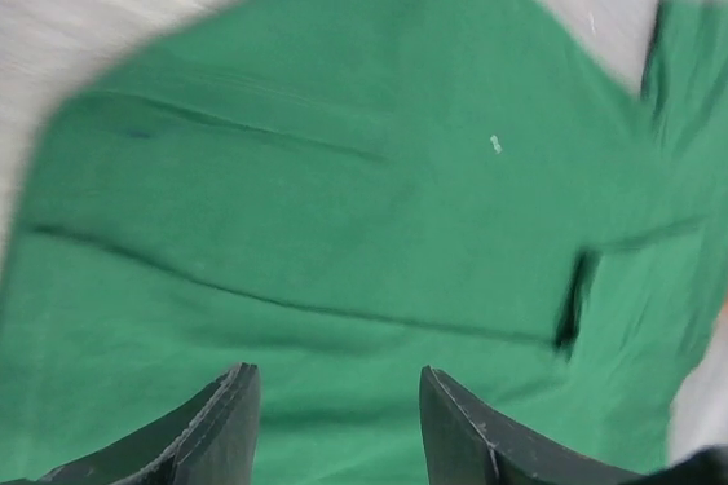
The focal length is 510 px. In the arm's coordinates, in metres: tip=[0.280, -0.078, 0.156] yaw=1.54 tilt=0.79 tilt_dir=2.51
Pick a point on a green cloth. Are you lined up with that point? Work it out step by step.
Green cloth: pixel (342, 194)
Going straight down, the gripper lands at: (209, 289)
Error right in the image ~ 0.080 m
Error up in the image ~ 0.048 m
Image right, in the arm's axes = (cos(yaw), sin(yaw)) = (cos(1.54), sin(1.54)) = (0.031, 1.000)
Image up, in the arm's axes = (-sin(yaw), cos(yaw)) = (-1.000, 0.031)
Move = error right * image right + error up * image up = 0.080 * (0.031, 1.000) + 0.048 * (-1.000, 0.031) = (-0.046, 0.081) m
Target = tip + move = (0.280, -0.078) + (-0.046, 0.081) = (0.234, 0.003) m
Length of the move = sqrt((-0.046)**2 + 0.081**2) = 0.093 m
Lined up (within 0.02 m)? 0.093 >= 0.02, so no
